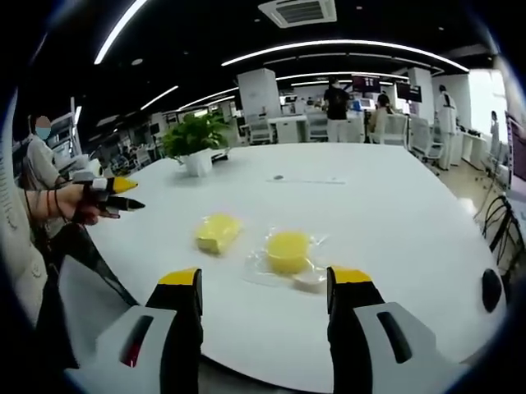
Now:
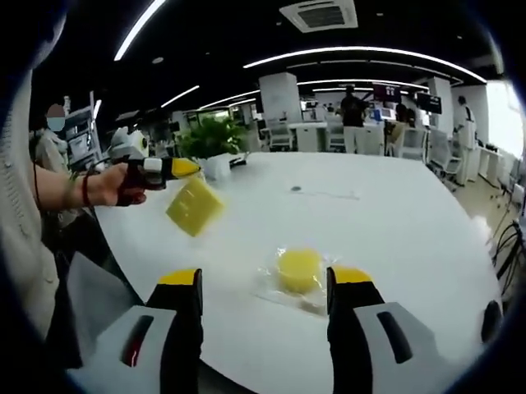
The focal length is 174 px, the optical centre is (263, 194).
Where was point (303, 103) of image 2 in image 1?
[282, 97]
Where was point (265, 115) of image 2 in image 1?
[245, 111]
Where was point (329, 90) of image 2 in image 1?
[308, 84]
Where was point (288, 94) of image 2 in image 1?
[267, 90]
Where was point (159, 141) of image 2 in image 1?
[139, 145]
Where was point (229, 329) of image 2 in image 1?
[224, 316]
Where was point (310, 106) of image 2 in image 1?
[289, 100]
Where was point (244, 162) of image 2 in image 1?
[226, 157]
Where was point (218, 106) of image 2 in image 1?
[197, 105]
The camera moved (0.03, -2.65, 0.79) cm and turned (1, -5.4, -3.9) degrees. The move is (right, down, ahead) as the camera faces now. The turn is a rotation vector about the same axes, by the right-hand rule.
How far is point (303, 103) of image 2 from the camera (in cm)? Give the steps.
In image 1: (282, 97)
Lens distortion: too large to triangulate
Depth by eye ≈ 527.0 cm
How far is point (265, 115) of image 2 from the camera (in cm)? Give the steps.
In image 1: (245, 111)
Lens distortion: too large to triangulate
Depth by eye ≈ 530.9 cm
